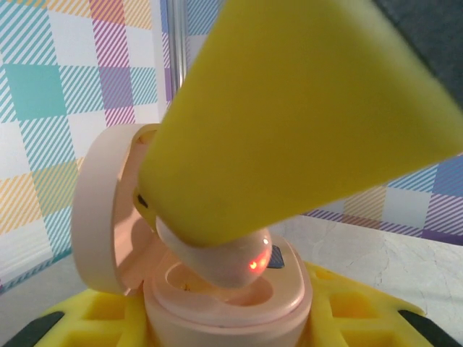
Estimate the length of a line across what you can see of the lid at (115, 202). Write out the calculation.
Actual size ≈ 3.5 cm
Edge pixels: (111, 127), (120, 292)
Size in pixels = √((120 - 111)² + (292 - 127)²) = 165 px
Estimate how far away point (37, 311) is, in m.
0.409
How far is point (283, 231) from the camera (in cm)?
61.7
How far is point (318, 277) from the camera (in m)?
0.077
